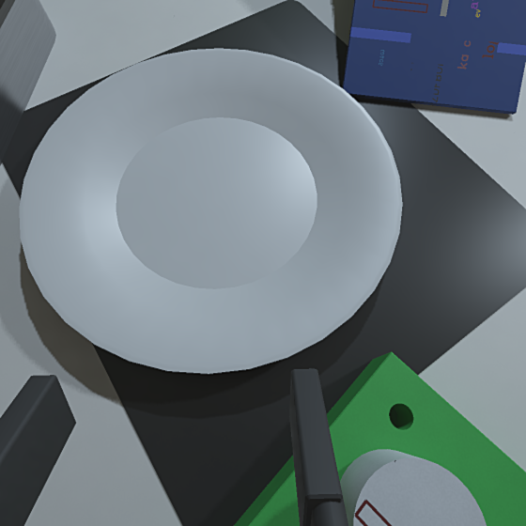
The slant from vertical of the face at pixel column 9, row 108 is 0°.
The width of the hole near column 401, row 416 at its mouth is 0.011 m.
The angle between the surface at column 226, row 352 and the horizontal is 21°.
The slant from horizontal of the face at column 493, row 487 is 0°.
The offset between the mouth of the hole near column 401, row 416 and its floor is 0.019 m.
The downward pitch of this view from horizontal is 68°.
